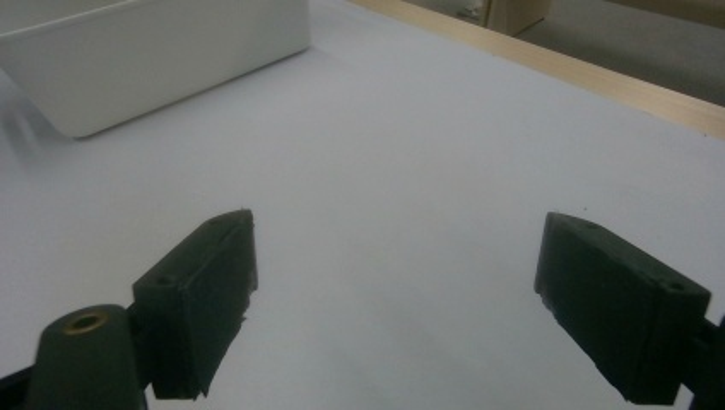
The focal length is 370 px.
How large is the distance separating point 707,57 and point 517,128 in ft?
6.565

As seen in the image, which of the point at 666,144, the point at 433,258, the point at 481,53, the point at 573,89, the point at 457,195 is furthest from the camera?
the point at 481,53

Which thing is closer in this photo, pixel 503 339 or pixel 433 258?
pixel 503 339

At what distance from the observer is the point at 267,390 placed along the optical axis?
0.182m

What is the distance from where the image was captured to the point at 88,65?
291 mm

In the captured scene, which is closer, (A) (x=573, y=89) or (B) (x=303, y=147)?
(B) (x=303, y=147)

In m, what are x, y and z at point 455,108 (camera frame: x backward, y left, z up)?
(-0.328, -0.083, 0.085)

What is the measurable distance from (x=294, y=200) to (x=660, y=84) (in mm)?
1848

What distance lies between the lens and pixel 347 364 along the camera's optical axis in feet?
0.616

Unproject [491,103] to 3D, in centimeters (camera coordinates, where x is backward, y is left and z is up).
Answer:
(-33.2, -11.6, 9.1)

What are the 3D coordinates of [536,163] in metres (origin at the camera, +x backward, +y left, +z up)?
(-0.276, -0.129, 0.031)

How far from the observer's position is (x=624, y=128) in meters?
0.295

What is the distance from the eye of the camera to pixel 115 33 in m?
0.291

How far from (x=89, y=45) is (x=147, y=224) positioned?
15.3 cm

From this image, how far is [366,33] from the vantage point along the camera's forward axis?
438mm

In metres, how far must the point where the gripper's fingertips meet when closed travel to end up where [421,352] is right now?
0.105

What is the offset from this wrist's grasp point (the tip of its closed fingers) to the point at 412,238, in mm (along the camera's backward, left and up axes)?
(-126, -24, -15)

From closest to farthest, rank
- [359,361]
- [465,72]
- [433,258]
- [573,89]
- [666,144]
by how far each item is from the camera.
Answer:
[359,361] < [433,258] < [666,144] < [573,89] < [465,72]

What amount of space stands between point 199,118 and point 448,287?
10.49 inches

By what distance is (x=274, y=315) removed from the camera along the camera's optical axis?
0.208m

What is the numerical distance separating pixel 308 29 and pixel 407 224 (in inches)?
10.37

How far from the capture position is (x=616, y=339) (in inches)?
2.84

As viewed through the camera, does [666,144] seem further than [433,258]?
Yes

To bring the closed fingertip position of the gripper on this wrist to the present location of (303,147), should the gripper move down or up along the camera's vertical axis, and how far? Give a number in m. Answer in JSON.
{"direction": "up", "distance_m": 0.053}

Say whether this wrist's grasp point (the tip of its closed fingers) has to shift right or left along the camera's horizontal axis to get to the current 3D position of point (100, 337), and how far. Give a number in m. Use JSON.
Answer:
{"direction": "left", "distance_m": 0.050}

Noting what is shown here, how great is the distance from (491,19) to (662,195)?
5.721 ft

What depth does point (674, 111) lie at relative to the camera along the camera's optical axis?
305 millimetres
